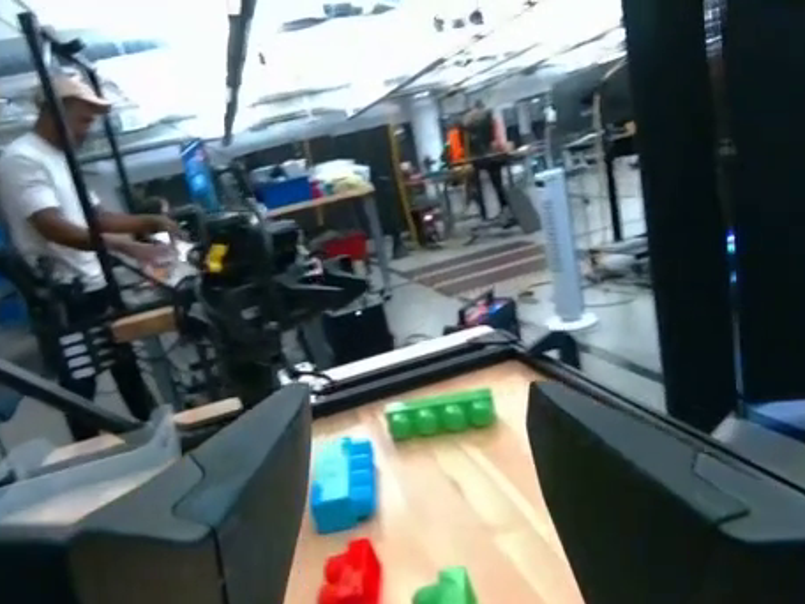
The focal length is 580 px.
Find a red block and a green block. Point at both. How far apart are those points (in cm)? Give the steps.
Red block: at (352, 590), depth ~ 40.3 cm
Green block: at (454, 412), depth ~ 64.4 cm
Offset across the image ~ 14.0 cm
Depth offset = 64.4 - 40.3 = 24.1 cm
Total distance = sqrt(offset across the image**2 + depth offset**2) = sqrt(14.0**2 + 24.1**2) = 27.9 cm
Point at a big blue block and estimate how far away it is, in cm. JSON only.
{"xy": [343, 486], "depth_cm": 53.7}
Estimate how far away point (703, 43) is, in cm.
182.6
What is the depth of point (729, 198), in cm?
193.0
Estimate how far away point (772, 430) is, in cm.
209.6
